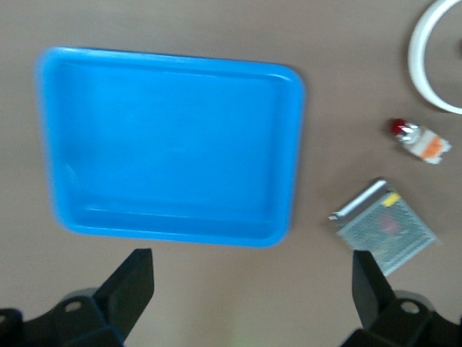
**How about the shallow blue plastic tray, does it exceed 200 mm across? Return a boolean.**
true

